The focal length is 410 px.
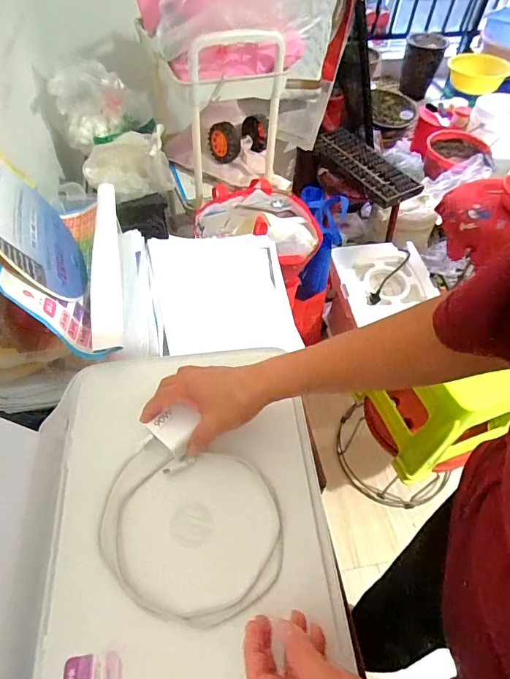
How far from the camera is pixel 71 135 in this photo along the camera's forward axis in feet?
3.271

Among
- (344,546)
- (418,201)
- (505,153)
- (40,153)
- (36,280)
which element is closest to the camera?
(36,280)

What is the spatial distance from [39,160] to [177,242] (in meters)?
0.483

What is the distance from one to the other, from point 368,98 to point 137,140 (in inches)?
69.35

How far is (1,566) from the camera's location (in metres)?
0.377

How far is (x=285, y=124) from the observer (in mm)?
1514

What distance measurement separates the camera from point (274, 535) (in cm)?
41.0

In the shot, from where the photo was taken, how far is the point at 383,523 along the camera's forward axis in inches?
48.74

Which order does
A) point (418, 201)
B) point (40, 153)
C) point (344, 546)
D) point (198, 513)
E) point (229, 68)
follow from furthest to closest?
point (418, 201) > point (344, 546) > point (40, 153) > point (229, 68) > point (198, 513)

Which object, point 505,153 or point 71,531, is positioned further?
point 505,153

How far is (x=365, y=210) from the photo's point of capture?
5.983 feet

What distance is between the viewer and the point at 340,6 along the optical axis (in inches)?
50.02

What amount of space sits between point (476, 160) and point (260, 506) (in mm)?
1938

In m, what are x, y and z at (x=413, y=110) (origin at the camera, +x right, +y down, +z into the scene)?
(0.897, -1.299, 2.353)

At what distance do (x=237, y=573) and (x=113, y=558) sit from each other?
0.116 metres

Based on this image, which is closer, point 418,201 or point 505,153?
point 418,201

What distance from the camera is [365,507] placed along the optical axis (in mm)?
1265

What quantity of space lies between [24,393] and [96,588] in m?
0.307

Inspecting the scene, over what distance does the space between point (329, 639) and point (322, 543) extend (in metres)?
0.077

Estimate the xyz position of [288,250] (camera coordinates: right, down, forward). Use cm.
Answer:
(7.1, -19.0, 88.8)

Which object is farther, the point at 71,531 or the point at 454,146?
the point at 454,146

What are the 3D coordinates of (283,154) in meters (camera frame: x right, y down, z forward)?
(0.112, -0.735, 1.646)

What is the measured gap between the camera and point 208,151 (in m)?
1.088
